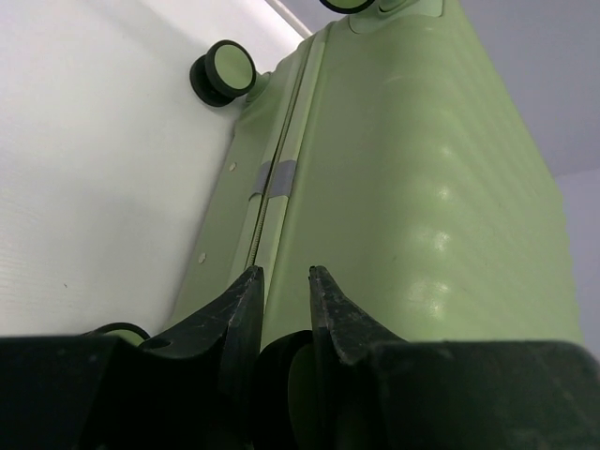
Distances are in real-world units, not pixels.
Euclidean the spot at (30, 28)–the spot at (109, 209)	0.153 m.
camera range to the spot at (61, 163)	0.284 m.
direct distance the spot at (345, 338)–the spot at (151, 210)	0.293 m.
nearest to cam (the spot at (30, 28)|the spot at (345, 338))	The spot at (345, 338).
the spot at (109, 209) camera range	0.302 m.
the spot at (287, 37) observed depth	0.542 m.
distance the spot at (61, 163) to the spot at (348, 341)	0.297 m.
